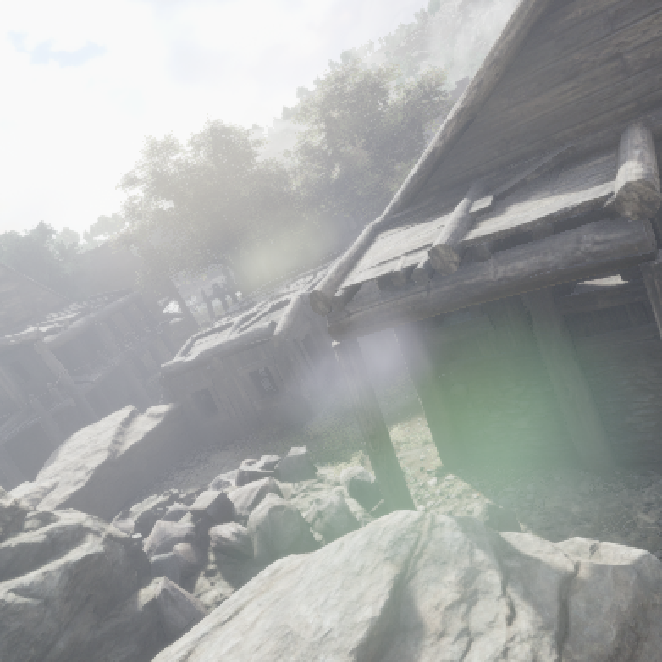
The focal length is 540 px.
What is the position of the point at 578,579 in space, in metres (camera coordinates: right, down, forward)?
(2.56, 2.58, 5.86)

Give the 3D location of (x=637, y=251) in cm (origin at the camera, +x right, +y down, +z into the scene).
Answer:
(326, -86, 584)

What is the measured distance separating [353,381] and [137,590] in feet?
15.7

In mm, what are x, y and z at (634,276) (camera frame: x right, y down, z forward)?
(4370, -801, 7945)

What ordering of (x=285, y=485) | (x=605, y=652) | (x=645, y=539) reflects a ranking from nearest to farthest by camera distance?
(x=605, y=652) → (x=645, y=539) → (x=285, y=485)

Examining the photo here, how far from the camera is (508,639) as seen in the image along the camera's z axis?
535cm

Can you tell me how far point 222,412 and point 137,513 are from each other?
5.02m

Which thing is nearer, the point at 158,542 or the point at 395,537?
the point at 395,537

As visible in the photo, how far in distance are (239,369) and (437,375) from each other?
7512 mm

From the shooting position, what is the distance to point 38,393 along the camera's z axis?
72.5 feet

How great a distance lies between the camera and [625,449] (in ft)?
29.6

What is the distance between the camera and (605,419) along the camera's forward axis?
29.5ft

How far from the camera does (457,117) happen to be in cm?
826

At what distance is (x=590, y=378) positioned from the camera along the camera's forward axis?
29.1 ft

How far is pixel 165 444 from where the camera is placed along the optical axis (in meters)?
16.9

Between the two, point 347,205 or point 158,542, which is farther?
point 347,205

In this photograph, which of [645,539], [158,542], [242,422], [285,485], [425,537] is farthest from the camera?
[242,422]

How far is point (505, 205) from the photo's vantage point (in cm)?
763

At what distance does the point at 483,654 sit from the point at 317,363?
39.5 feet

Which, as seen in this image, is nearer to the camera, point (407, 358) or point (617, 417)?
point (617, 417)

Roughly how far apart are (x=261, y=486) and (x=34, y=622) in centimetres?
410

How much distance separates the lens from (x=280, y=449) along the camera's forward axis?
48.1 ft

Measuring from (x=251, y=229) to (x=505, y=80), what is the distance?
24.9 m
